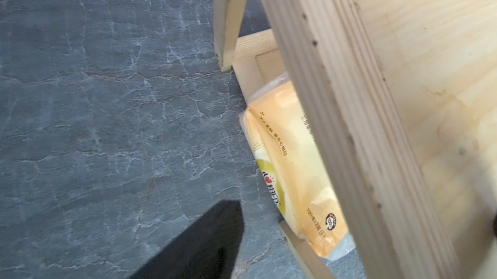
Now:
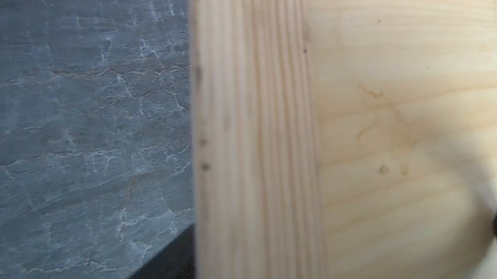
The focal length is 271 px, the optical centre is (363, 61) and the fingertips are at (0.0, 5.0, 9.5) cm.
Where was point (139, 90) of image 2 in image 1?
[163, 95]
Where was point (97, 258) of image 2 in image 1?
[112, 258]
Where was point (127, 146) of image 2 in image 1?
[148, 148]
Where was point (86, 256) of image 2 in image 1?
[102, 255]
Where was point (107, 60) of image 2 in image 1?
[136, 65]
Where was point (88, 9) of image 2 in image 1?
[122, 15]
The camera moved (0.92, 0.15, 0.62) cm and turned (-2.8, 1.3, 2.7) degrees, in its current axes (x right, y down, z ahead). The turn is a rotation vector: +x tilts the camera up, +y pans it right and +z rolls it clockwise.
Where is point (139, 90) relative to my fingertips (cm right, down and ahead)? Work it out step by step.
In image 1: (163, 95)
Lens distortion: small
Corrected for the turn = (163, 95) rotated by (2.8, -1.3, -2.7) degrees = (156, 92)
Disparity in x = 156 − 139 = 17 px
Pixels from centre = 156 − 363 = -207 px
Depth = (focal length × move right − pixels from centre × move ahead) ÷ disparity = (271 × 0.92 − (-207) × 0.62) ÷ 17 = (249.32 − (-128.34)) ÷ 17 = 377.66 ÷ 17 = 22.2 cm
Right of the camera = (x − centre x) × depth ÷ focal length = (139 − 363) × 22.2 ÷ 271 = -18.3 cm
Down from the camera = (y − centre y) × depth ÷ focal length = (90 − 61) × 22.2 ÷ 271 = 2.4 cm
From the fingertips = (right, down, depth) − fingertips = (-18.3, 2.4, 22.2) − (0.0, 5.0, 9.5) = (-18.3, -2.6, 12.7) cm
If I closed now, would that point be between the fingertips? no
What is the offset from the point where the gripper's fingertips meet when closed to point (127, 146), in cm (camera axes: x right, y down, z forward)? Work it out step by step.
In image 1: (148, 148)
Lens distortion: small
Corrected for the turn = (148, 148) rotated by (2.8, -1.3, -2.7) degrees = (145, 145)
Disparity in x = 145 − 127 = 18 px
Pixels from centre = 145 − 363 = -218 px
Depth = (focal length × move right − pixels from centre × move ahead) ÷ disparity = (271 × 0.92 − (-218) × 0.62) ÷ 18 = (249.32 − (-135.16)) ÷ 18 = 384.48 ÷ 18 = 21.4 cm
Right of the camera ≈ -18.8 cm
Down from the camera ≈ 6.3 cm
From the fingertips = (right, down, depth) − fingertips = (-18.8, 6.3, 21.4) − (0.0, 5.0, 9.5) = (-18.8, 1.3, 11.9) cm
If I closed now, would that point be between the fingertips? no
